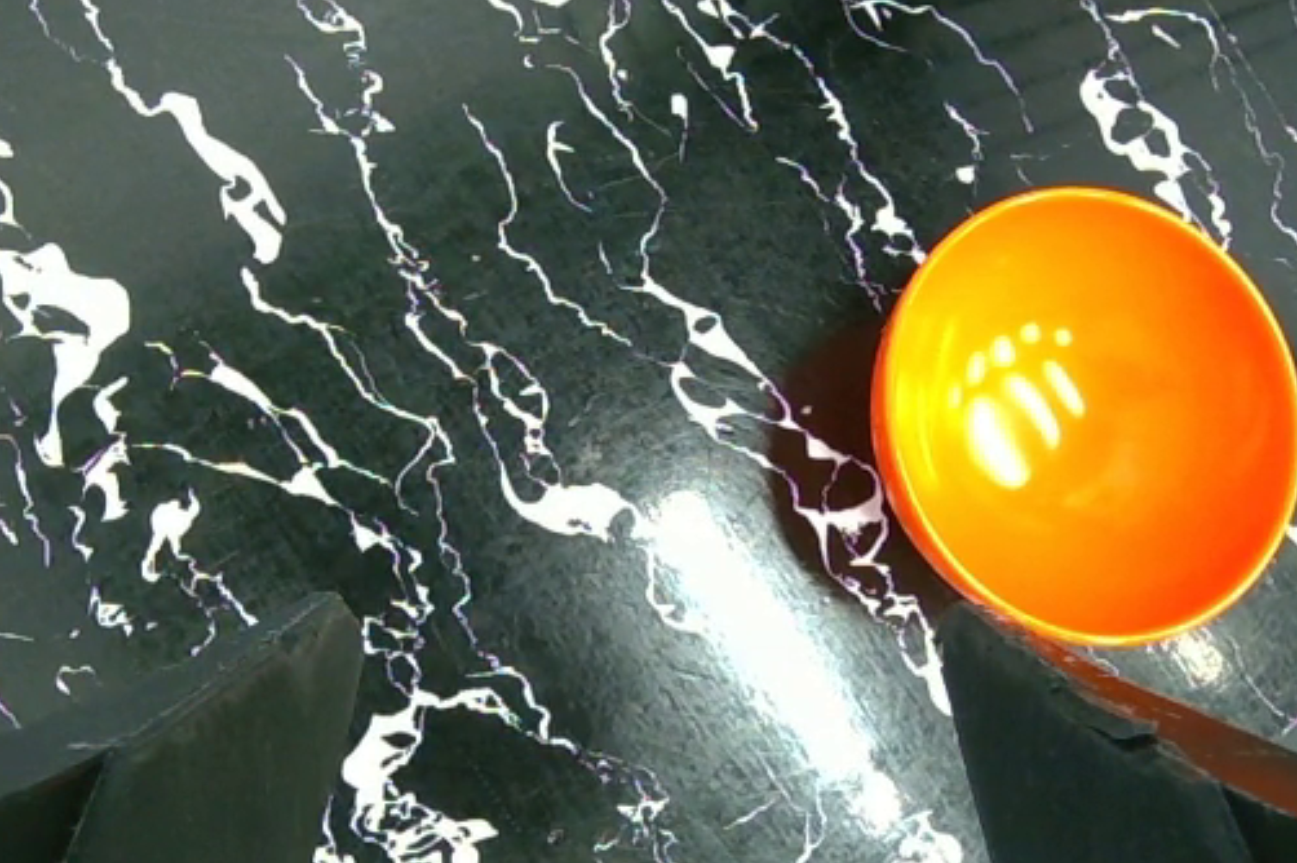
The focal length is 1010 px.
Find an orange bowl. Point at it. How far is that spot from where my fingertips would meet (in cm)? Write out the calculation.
Where the fingertips would meet: at (654, 631), depth: about 14.9 cm
Orange bowl: at (1091, 414), depth: about 27.7 cm
Forward = object depth - fingertip depth = 27.7 - 14.9 = 12.8 cm
Right of the fingertips: about 11.9 cm
Down from the fingertips: about -4.3 cm
Total distance = sqrt(forward^2 + right^2 + down^2) = sqrt(12.8^2 + 11.9^2 + (-4.3)^2) = 18.0 cm
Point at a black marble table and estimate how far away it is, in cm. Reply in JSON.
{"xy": [355, 257], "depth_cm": 26.9}
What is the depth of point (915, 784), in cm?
12.4
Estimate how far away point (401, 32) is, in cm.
27.9
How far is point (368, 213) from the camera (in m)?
0.271
